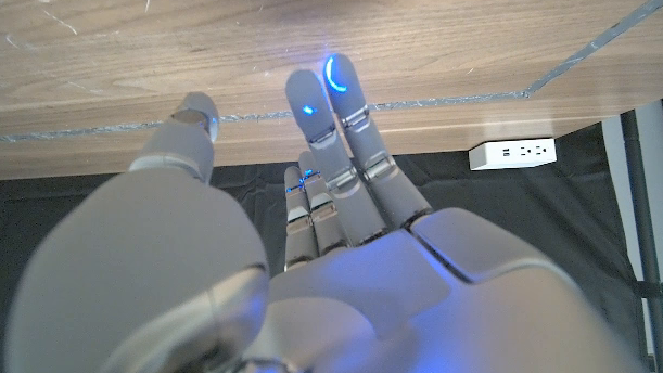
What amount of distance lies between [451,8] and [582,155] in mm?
550

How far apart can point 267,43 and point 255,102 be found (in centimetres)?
10.5

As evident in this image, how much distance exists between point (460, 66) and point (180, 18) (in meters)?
0.249

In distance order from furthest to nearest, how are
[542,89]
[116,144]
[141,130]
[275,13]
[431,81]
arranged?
[116,144] > [141,130] > [542,89] > [431,81] > [275,13]

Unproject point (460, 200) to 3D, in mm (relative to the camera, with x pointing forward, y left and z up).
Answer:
(561, -297, -29)

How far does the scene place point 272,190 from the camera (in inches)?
22.99

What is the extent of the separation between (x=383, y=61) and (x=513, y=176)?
0.493 m

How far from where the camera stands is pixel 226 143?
0.434 metres

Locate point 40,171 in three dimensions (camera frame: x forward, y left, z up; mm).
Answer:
(556, 674, 31)

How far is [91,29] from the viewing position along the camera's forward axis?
0.180 meters

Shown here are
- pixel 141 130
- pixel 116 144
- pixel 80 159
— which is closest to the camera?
pixel 141 130

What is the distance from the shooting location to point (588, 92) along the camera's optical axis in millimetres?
317

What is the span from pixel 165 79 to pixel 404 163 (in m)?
0.476

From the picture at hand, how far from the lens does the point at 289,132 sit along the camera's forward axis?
0.403 metres

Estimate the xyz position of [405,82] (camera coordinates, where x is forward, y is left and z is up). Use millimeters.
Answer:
(272, -81, 105)

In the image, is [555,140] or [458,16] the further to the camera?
[555,140]

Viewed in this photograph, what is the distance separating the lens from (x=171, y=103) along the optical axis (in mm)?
289

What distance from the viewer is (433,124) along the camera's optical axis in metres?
0.397

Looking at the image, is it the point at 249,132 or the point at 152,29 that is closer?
the point at 152,29

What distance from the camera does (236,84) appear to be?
257 millimetres

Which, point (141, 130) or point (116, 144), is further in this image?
point (116, 144)

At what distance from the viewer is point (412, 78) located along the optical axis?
10.41 inches

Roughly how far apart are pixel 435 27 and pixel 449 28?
1.2 centimetres
